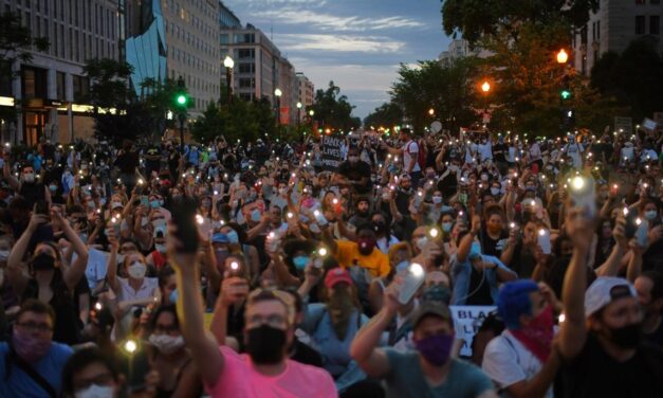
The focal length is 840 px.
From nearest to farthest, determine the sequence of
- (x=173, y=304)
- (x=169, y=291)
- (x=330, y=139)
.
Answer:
(x=173, y=304), (x=169, y=291), (x=330, y=139)

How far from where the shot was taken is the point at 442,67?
72.3m

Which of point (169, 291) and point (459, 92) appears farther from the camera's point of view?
point (459, 92)

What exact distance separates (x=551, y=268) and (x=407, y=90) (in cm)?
6571

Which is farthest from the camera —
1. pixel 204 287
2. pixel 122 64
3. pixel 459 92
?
pixel 459 92

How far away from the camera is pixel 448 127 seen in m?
70.3

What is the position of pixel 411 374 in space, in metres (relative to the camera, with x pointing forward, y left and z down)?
(4.22, -0.40, 0.88)

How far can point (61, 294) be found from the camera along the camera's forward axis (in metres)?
6.92

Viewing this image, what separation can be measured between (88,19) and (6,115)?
44.9 meters

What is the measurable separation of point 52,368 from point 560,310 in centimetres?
327

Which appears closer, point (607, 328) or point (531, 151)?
point (607, 328)

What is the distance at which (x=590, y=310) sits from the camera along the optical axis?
4.49m

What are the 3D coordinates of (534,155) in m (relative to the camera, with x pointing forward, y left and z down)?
(23.61, -5.70, -1.23)

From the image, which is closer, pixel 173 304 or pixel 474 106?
pixel 173 304

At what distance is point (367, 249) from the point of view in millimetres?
8680

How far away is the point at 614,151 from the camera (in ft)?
82.6

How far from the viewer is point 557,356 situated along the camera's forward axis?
433 cm

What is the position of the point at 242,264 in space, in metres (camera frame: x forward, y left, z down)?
(7.12, 0.75, 0.55)

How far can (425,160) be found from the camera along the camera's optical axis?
63.7ft

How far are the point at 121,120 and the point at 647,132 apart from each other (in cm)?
3205

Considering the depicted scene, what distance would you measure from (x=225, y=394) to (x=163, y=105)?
61.7 meters

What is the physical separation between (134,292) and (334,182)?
7487mm

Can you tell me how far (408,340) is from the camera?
523cm
